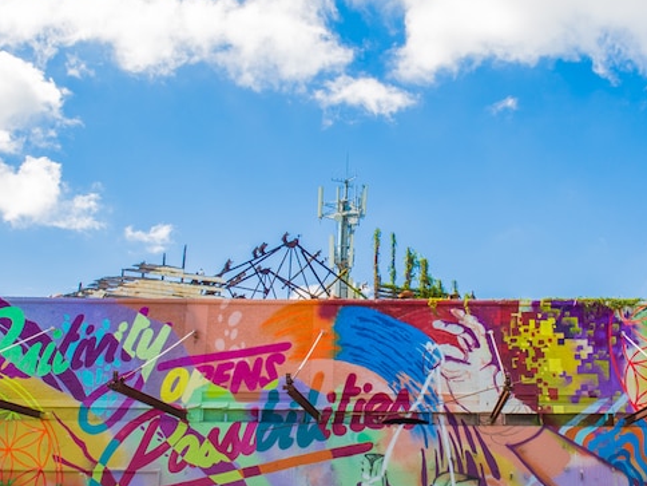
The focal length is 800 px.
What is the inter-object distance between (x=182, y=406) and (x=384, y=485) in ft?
14.6

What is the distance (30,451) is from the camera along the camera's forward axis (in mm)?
16849

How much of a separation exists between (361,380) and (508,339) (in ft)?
10.4

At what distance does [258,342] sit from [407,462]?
397 centimetres

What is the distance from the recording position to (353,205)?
4210 centimetres

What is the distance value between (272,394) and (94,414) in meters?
3.68

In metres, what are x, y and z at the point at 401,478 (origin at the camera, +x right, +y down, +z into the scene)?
(1.55, 4.69, 15.59)

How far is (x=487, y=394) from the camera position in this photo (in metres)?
15.9

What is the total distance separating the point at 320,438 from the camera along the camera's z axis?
632 inches

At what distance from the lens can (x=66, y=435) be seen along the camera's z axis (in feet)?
55.2

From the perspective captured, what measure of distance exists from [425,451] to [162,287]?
1756 cm

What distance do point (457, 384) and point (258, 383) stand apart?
4102 mm

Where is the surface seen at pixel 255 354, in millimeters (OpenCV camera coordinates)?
(-1390, 2327, 16816)

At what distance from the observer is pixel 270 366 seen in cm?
1667

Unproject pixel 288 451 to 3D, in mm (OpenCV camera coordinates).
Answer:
(-707, 4211, 16070)

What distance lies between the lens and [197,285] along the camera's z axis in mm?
30353

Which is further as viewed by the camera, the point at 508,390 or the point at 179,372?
the point at 179,372

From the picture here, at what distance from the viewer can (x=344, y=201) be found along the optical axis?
42198 mm

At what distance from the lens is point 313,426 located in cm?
1616
